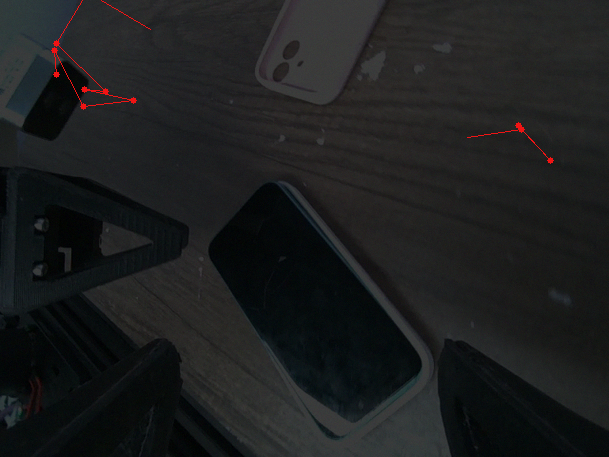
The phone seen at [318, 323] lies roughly 4.6 in from the fingertips.
